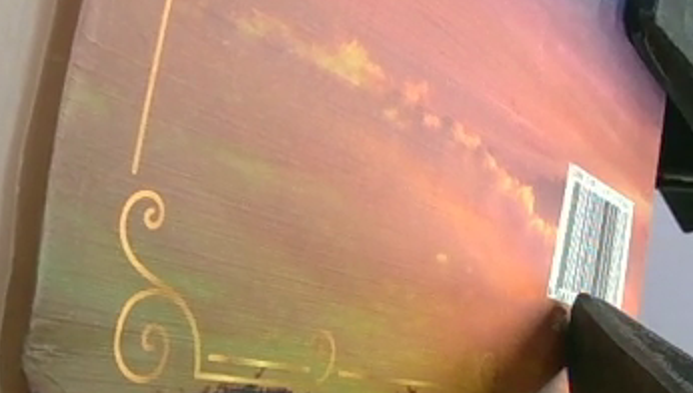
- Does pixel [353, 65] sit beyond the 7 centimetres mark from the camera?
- yes
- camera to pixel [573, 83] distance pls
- 14.5 centimetres
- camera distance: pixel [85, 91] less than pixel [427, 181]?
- yes
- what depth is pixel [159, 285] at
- 7.9 centimetres
